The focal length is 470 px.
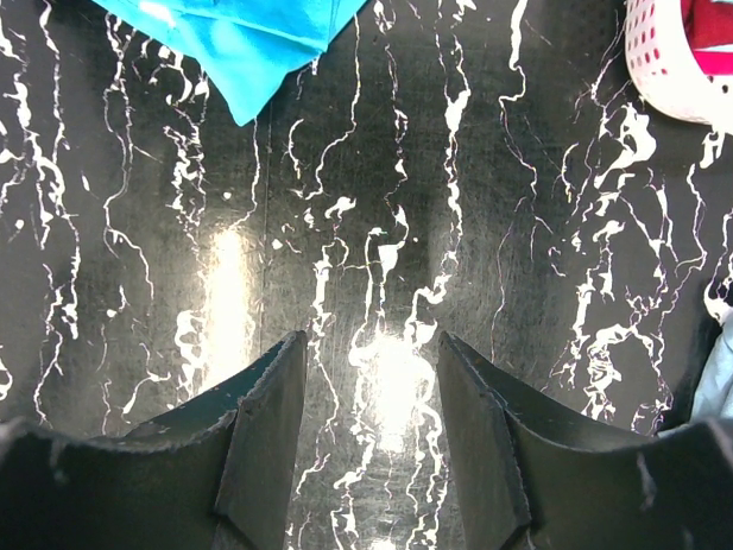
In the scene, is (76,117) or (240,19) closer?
(240,19)

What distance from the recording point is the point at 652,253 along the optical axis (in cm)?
32.5

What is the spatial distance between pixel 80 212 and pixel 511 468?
1.178 feet

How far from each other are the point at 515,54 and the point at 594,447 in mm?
311

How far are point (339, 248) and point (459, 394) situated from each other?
9.03 inches

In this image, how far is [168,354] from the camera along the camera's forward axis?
35.0 cm

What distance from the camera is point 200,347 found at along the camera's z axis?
13.71 inches

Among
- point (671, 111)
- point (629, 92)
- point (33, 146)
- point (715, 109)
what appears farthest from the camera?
point (33, 146)

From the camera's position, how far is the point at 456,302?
1.100 ft

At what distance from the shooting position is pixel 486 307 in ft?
1.100

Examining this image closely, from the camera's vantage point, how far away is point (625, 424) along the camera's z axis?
0.344 meters

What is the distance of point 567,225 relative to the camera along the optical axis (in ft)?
1.065

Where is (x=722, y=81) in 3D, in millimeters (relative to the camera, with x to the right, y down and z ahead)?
(236, -128, 302)

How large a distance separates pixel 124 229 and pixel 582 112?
0.332m

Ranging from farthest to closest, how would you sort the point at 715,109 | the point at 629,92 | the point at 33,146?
1. the point at 33,146
2. the point at 629,92
3. the point at 715,109

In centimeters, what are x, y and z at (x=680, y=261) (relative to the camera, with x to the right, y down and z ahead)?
(22.4, -0.9, 32.5)

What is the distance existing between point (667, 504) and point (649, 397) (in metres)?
0.363

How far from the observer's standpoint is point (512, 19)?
30.7cm

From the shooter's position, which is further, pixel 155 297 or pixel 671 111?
pixel 155 297

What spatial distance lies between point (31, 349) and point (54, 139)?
0.158m

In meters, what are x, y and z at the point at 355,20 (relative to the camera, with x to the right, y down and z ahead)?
(-0.007, -0.169, 0.311)

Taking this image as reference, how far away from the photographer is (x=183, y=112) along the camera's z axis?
12.75 inches

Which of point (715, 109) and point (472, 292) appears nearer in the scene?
point (715, 109)
